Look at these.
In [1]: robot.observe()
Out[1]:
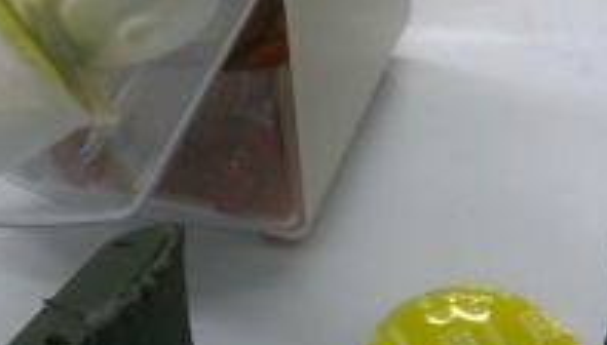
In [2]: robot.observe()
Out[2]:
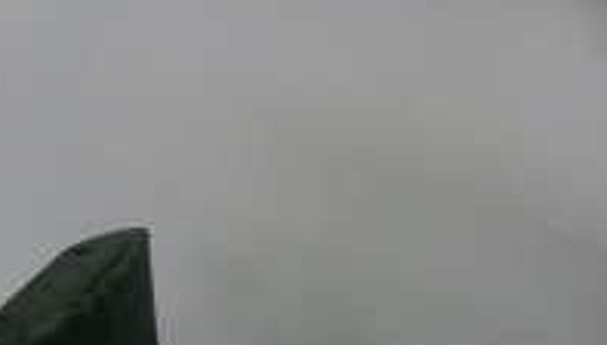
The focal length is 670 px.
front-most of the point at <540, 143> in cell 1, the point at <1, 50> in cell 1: the point at <1, 50> in cell 1
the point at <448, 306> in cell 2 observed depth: 12.6 cm
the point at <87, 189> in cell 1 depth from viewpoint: 12.5 cm
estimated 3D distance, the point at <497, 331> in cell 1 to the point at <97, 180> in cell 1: 10.0 cm
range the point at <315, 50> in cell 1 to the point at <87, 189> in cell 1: 9.3 cm
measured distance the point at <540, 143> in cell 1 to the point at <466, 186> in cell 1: 4.4 cm
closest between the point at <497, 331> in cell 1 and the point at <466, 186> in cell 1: the point at <497, 331> in cell 1
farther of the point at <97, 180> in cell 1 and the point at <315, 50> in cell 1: the point at <315, 50> in cell 1
